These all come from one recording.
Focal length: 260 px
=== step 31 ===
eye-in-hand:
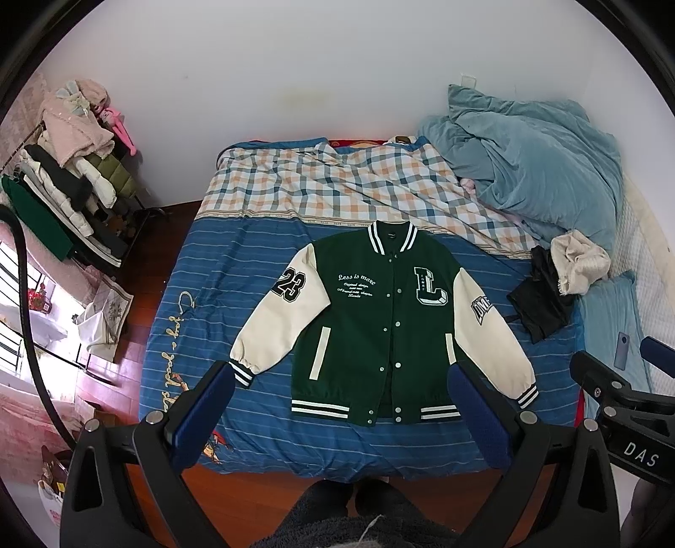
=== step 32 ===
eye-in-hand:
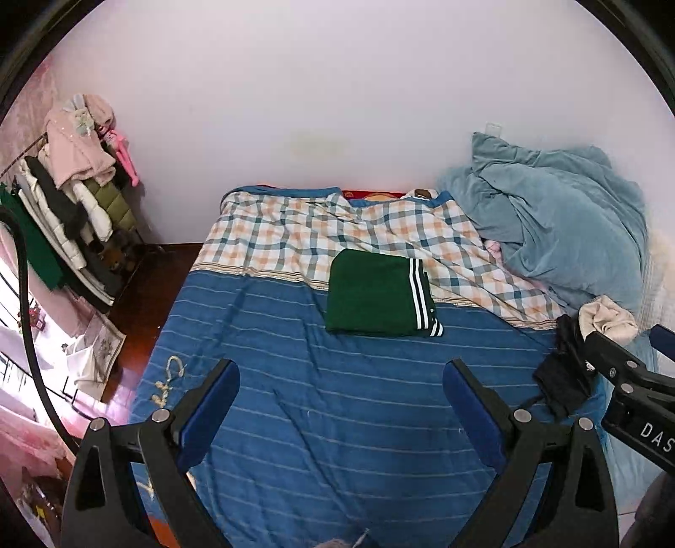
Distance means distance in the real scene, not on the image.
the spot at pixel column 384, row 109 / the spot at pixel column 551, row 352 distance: 111 cm
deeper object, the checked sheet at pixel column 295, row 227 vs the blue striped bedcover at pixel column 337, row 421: the checked sheet
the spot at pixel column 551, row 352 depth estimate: 63 cm
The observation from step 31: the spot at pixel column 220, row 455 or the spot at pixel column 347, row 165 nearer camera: the spot at pixel column 220, row 455
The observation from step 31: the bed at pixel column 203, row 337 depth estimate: 73 cm
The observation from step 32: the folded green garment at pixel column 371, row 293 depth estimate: 76 cm
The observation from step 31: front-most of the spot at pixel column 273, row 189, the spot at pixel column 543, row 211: the spot at pixel column 543, row 211
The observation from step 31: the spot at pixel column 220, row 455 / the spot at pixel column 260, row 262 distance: 64 cm
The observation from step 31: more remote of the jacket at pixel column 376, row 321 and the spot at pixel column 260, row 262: the spot at pixel column 260, row 262
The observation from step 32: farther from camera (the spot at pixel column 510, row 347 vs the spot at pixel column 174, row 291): the spot at pixel column 174, row 291
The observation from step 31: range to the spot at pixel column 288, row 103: 101 cm
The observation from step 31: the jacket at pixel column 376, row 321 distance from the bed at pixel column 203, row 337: 55 cm
